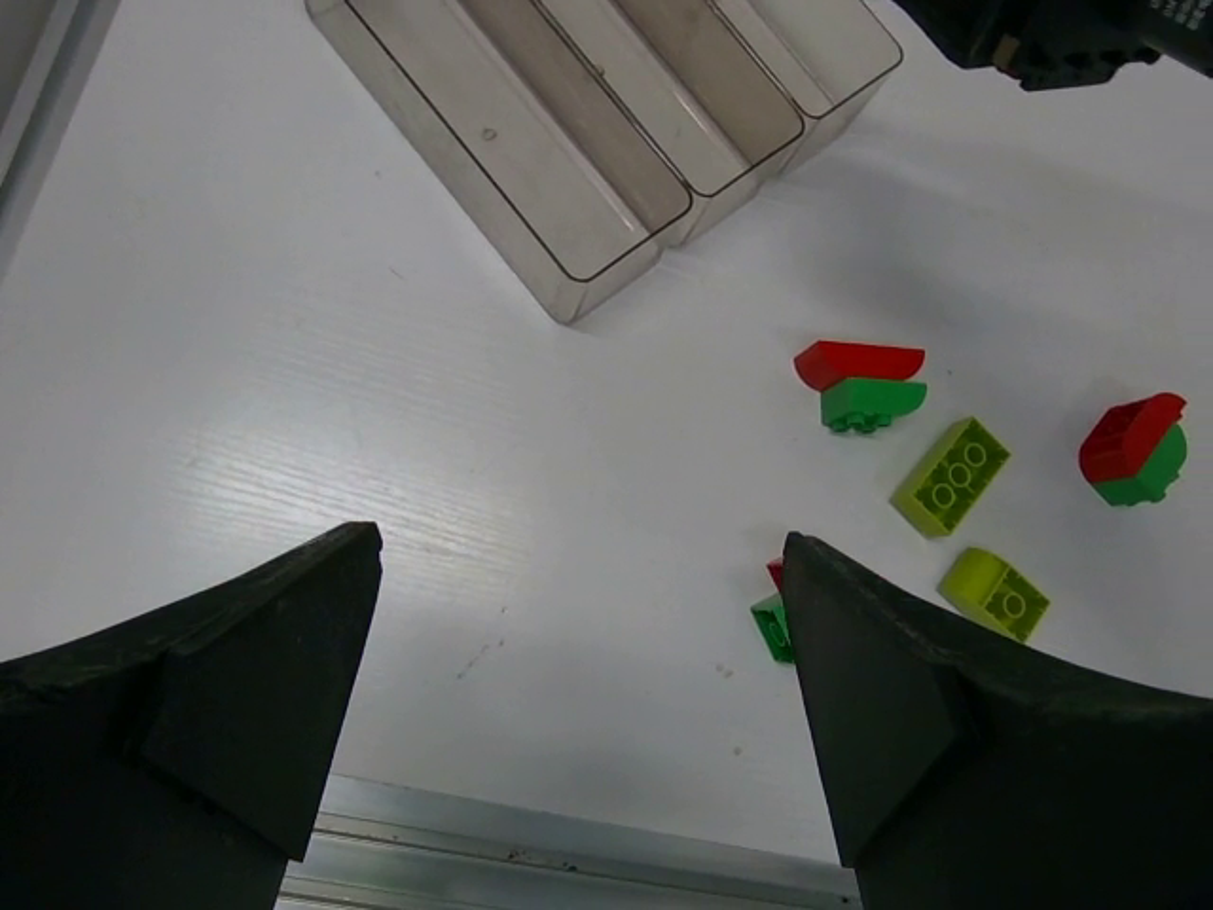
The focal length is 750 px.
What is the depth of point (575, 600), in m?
0.38
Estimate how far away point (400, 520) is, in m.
0.37
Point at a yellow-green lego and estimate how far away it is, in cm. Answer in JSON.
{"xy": [961, 463], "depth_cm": 41.0}
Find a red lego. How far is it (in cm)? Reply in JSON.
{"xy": [827, 361], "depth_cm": 39.2}
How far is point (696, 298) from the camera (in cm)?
41.7
